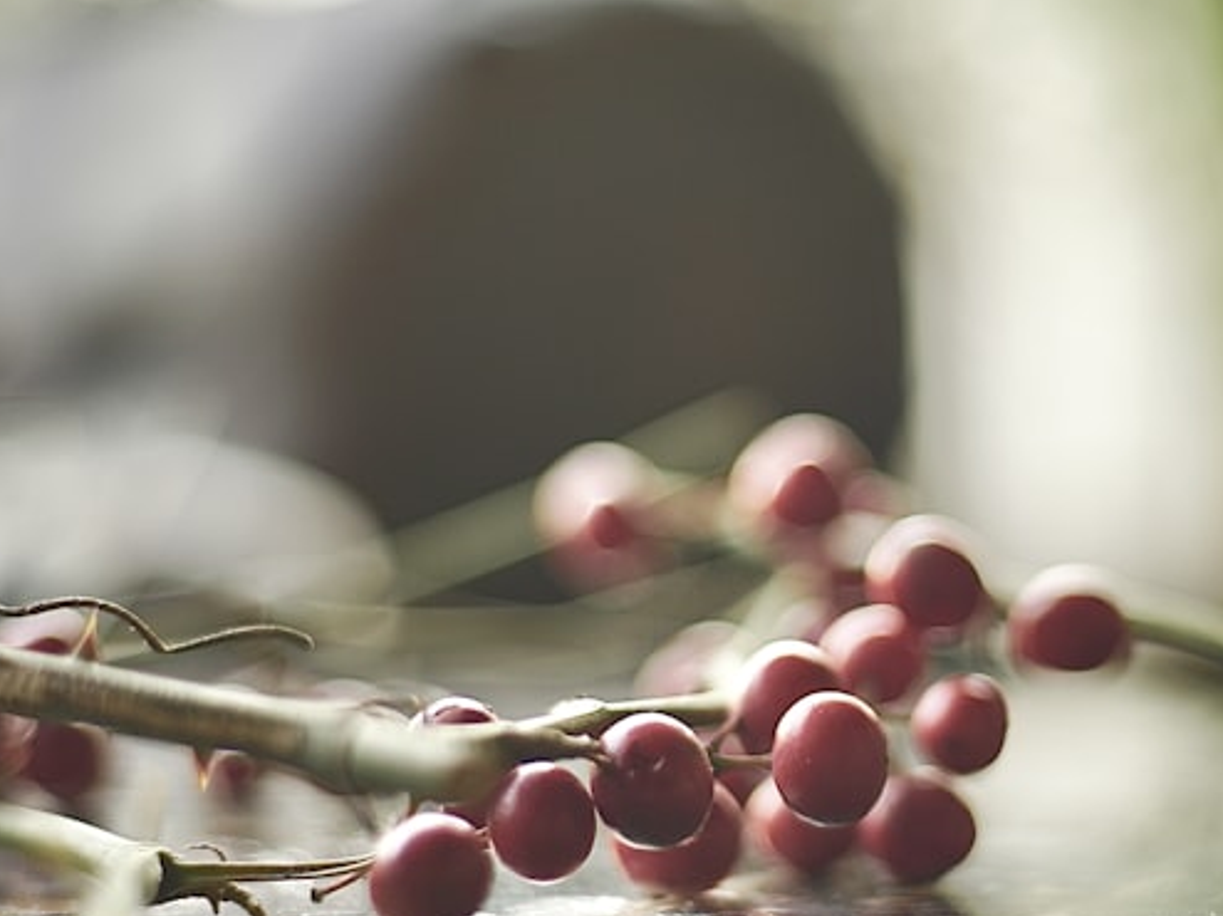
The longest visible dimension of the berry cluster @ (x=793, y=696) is 5 cm.
